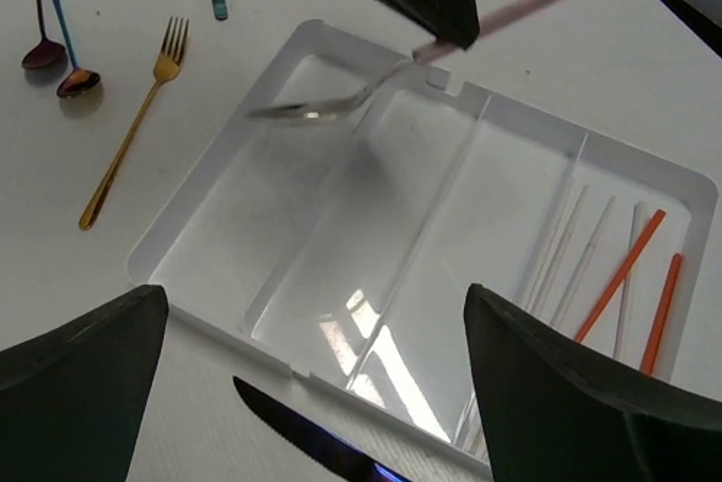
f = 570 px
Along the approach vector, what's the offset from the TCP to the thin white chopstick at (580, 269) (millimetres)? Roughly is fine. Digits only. 167
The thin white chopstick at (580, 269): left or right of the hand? right
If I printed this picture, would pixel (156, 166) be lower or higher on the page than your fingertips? higher
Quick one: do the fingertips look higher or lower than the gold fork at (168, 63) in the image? lower
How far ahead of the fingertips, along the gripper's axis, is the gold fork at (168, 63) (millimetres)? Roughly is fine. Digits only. 364
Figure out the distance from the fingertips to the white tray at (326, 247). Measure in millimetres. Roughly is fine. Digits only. 282
